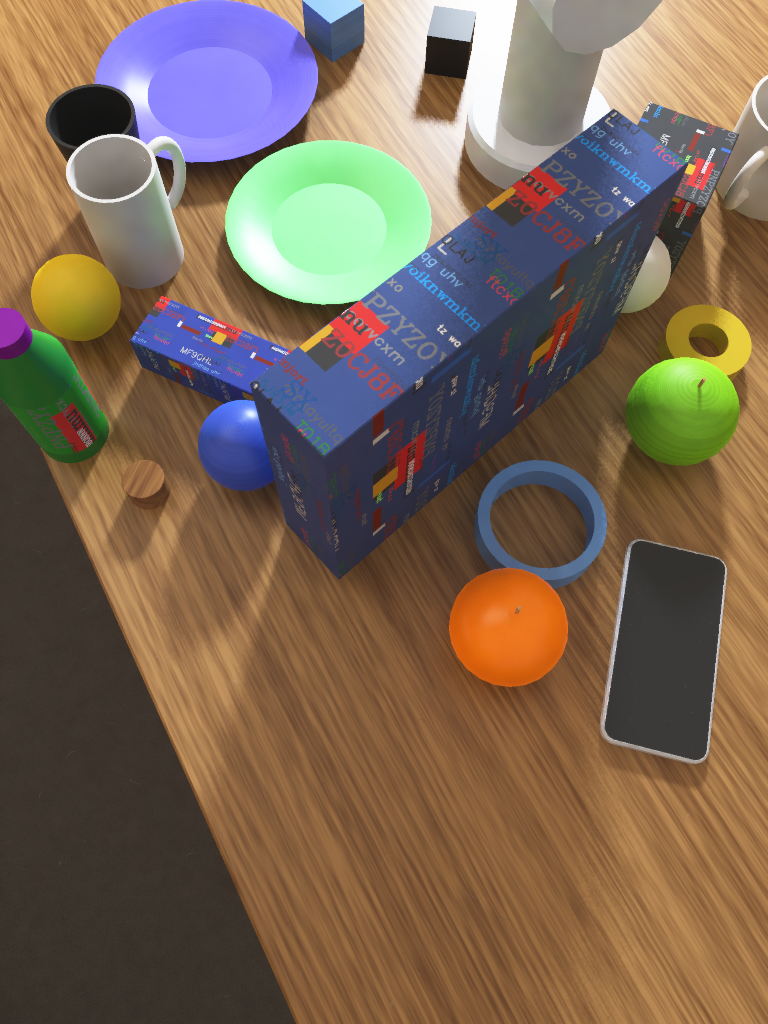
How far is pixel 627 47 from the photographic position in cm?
82.4

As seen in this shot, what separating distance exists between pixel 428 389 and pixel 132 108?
395 millimetres

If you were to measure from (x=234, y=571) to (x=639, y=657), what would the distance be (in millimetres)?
295

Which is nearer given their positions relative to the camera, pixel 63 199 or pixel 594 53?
pixel 594 53

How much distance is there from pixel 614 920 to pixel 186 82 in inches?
30.97

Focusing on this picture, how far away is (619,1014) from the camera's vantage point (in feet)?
1.682

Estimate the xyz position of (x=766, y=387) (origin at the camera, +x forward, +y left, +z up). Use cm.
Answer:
(68.1, -31.0, 10.1)

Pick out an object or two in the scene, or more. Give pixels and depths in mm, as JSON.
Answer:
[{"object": "plate", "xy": [327, 221], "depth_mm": 733}]

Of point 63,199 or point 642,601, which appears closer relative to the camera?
point 642,601

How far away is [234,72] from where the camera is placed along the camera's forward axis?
2.620 feet

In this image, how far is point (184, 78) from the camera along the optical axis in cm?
79.5

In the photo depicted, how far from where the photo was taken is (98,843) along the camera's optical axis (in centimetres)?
116.3

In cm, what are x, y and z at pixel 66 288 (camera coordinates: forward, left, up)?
(63.1, 23.8, 16.8)

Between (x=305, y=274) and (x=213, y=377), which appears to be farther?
(x=305, y=274)

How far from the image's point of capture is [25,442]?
1.394 metres

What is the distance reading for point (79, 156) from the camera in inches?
25.04

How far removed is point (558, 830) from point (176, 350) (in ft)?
1.440

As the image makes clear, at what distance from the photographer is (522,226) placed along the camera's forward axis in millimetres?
481
